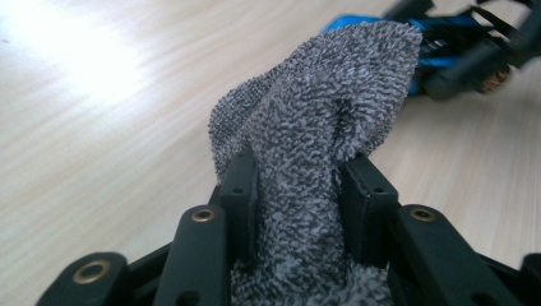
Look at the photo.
* **range the grey terry cloth located at (319, 134) to the spot at (180, 165) (mm):** 108
* **distance the spot at (359, 75) to the spot at (230, 179) (mm):** 53
* **depth at the grey terry cloth located at (319, 134) (mm):** 86
* **depth reading for the spot at (230, 179) (mm):** 83
* **the spot at (180, 165) observed depth (mm):** 168
* **the spot at (59, 250) range from camera (mm):** 133
* **closer: the spot at (359, 75) or the spot at (400, 256):** spot at (400, 256)
